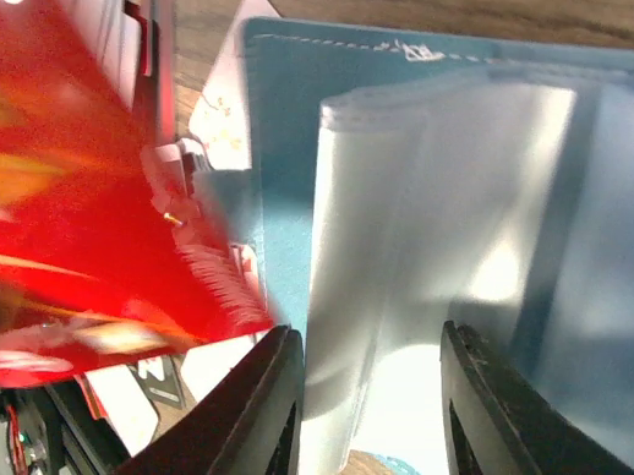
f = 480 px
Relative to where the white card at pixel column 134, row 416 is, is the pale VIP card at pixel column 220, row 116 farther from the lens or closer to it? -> closer
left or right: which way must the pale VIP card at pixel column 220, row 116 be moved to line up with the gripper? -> right
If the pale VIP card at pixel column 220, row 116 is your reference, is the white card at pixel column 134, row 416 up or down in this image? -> down
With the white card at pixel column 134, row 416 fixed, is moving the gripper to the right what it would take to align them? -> no
